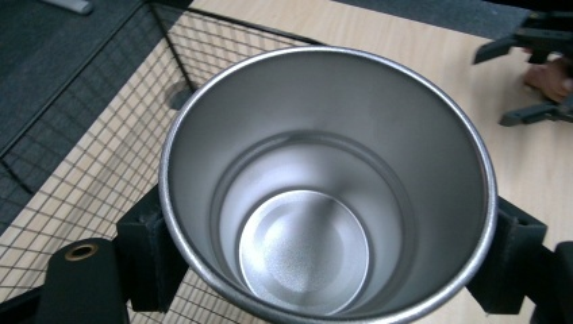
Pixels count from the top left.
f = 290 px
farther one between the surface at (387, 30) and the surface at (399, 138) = the surface at (387, 30)
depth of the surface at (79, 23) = 1309 mm
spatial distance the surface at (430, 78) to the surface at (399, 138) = 363 mm
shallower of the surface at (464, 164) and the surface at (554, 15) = the surface at (464, 164)
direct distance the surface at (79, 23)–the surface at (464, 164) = 1699 mm
